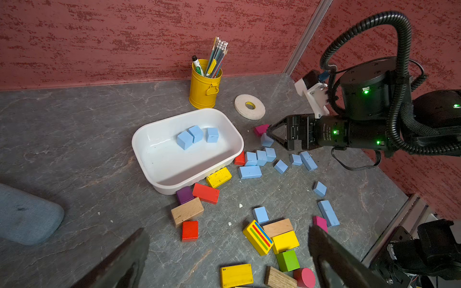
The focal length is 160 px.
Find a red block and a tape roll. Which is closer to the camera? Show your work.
Red block: at (207, 193), depth ≈ 37.2 cm
Tape roll: at (253, 114), depth ≈ 59.2 cm
Comparison: 37.2 < 59.2
Answer: red block
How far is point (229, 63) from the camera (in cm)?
68.1
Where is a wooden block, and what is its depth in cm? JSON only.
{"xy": [189, 210], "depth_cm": 32.6}
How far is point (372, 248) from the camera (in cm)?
42.5
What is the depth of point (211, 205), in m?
0.374
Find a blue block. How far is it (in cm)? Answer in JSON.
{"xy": [327, 211], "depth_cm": 43.1}
